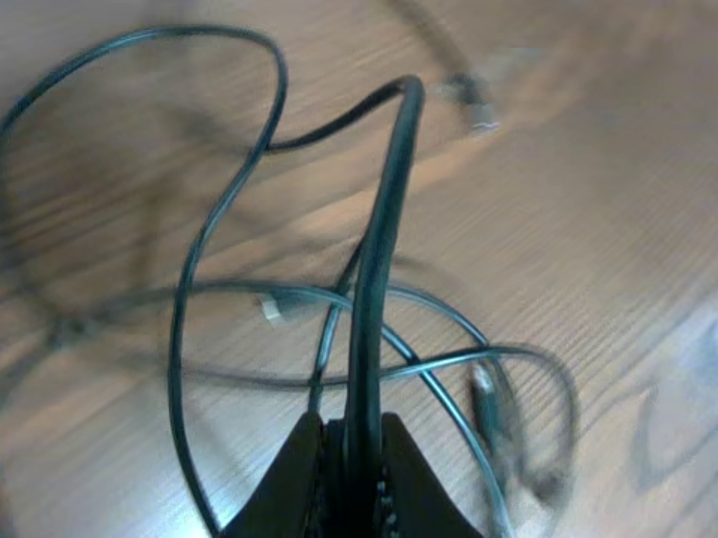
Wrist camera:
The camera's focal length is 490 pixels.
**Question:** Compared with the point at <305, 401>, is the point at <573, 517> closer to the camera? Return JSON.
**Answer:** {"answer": false}

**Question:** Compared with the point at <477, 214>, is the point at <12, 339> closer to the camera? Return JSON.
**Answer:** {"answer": true}

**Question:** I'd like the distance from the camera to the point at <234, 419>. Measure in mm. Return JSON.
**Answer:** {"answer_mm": 219}

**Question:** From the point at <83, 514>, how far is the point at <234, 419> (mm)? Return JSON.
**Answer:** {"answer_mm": 69}

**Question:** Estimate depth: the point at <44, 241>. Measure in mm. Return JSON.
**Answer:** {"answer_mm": 207}

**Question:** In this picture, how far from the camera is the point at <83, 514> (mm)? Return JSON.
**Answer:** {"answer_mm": 193}

